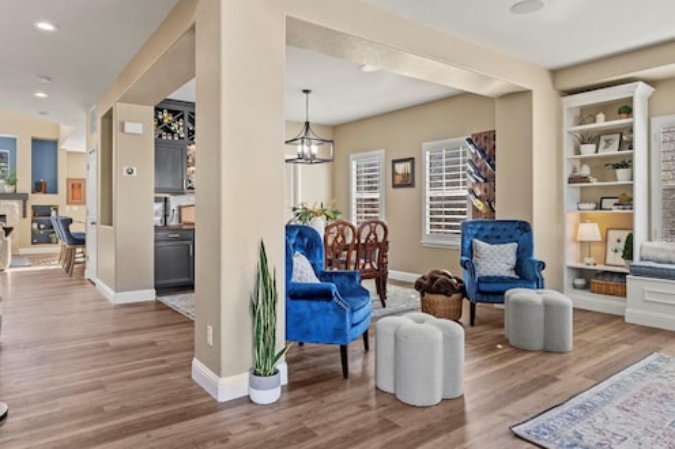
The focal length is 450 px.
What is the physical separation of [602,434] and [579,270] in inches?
136

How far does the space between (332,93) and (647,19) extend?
3.46 meters

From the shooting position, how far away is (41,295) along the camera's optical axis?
5.70 m

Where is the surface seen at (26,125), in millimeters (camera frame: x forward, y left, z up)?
(11210, 8074, 2561)

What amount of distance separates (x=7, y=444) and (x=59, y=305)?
11.4 ft

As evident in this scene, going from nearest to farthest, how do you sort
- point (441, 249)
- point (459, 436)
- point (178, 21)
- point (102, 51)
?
point (459, 436) → point (178, 21) → point (102, 51) → point (441, 249)

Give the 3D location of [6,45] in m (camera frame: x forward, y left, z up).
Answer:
(4.12, 3.19, 1.72)

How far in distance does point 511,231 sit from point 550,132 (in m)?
1.33

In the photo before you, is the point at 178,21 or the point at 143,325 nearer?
the point at 178,21

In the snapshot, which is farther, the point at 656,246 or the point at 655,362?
the point at 656,246

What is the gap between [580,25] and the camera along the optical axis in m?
3.96

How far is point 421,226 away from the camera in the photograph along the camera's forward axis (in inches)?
276

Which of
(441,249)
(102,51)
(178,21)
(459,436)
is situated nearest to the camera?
(459,436)

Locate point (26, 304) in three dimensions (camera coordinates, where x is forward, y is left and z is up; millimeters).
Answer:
(5210, 3698, -945)

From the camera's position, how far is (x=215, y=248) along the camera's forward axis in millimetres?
2747

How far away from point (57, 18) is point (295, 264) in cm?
279

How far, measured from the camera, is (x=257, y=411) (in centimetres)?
258

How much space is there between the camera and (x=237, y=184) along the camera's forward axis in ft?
9.03

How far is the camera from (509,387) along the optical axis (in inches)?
118

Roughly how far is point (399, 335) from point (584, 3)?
2.92 meters

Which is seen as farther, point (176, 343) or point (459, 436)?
point (176, 343)

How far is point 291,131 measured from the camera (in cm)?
797

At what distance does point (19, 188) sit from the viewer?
11.0 metres
